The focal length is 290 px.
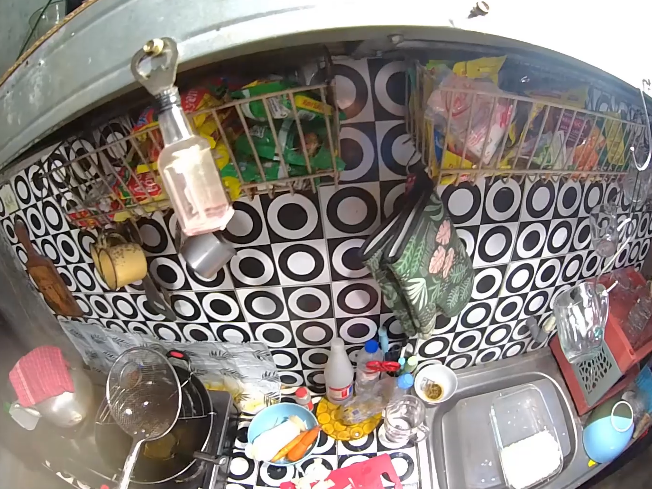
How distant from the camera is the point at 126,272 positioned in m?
0.387

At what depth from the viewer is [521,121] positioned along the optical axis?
26.3 centimetres

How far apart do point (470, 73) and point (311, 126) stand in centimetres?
18.7

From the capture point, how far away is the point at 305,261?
0.544m

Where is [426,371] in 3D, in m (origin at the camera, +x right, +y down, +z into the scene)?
(0.288, 0.346, 0.722)

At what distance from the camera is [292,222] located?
0.502m

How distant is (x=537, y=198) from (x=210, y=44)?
0.584 m

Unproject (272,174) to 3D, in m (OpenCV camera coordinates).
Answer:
(-0.057, -0.076, 0.305)

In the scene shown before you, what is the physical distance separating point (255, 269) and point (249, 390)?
0.436 meters

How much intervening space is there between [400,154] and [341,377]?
504 millimetres

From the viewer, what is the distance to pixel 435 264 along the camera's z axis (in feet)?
1.331

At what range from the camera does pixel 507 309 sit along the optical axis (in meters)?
0.620

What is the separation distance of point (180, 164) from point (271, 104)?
127 mm

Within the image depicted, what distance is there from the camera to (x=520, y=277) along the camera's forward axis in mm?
567

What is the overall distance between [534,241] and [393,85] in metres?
0.440

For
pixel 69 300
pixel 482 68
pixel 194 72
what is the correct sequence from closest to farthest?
pixel 482 68 < pixel 194 72 < pixel 69 300

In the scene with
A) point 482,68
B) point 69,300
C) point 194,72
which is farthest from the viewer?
point 69,300

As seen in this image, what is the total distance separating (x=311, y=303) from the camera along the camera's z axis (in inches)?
23.69

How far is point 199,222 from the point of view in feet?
0.521

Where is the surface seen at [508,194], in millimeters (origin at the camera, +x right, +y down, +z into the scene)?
(345, -92, 461)

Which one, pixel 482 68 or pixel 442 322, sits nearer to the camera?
pixel 482 68

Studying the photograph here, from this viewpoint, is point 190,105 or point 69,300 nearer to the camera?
point 190,105
